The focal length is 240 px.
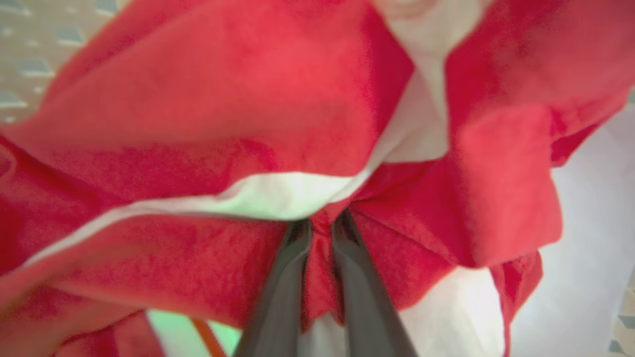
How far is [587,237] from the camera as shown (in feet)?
0.67
